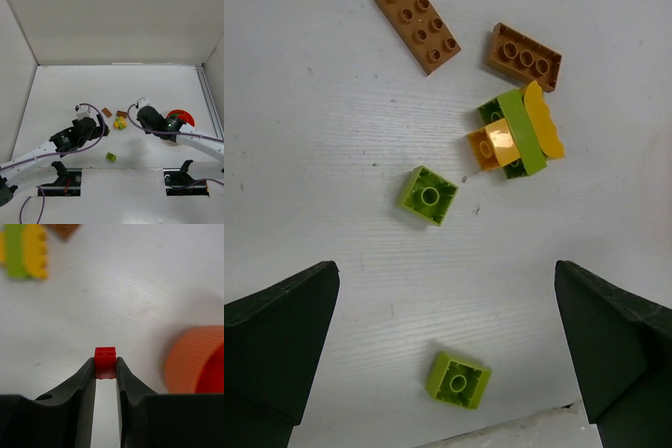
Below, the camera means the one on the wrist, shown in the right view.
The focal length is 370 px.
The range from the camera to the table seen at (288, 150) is 24 centimetres.
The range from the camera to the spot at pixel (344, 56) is 25 centimetres.
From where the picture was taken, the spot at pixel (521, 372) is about 31 centimetres away.
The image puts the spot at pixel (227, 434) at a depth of 8 centimetres.
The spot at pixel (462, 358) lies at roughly 29 centimetres from the camera.
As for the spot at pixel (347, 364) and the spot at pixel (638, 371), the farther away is the spot at pixel (347, 364).
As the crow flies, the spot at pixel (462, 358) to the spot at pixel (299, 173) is 19 centimetres.
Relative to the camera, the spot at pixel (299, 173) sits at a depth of 24 centimetres.
